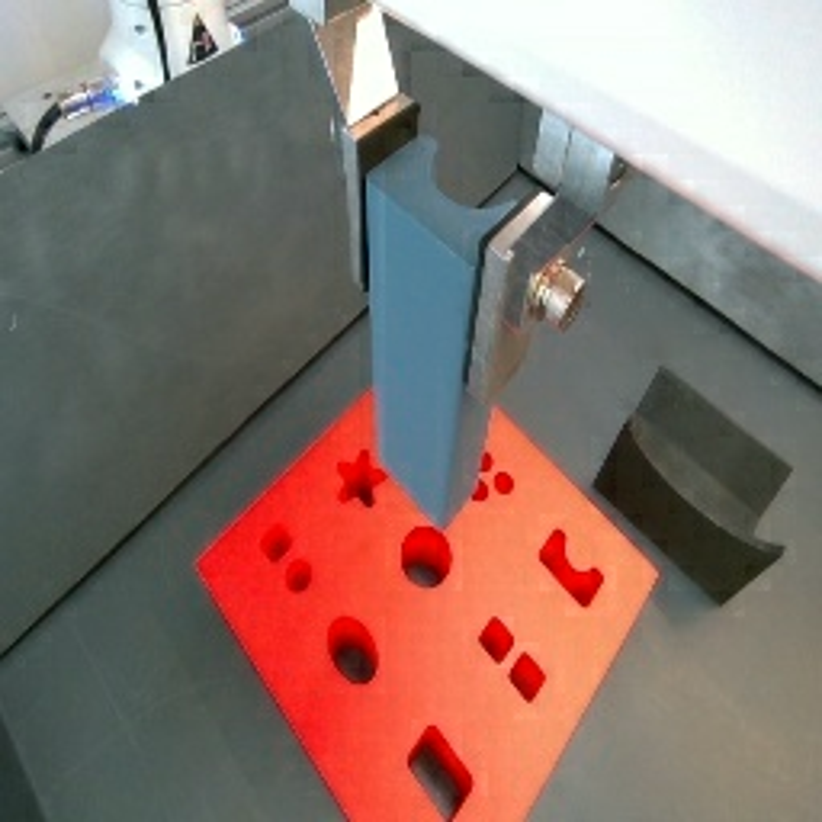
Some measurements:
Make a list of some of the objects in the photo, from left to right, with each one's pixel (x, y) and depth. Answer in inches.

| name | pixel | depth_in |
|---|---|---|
| red board with holes | [425, 672] | 12.4 |
| black curved block | [682, 470] | 17.3 |

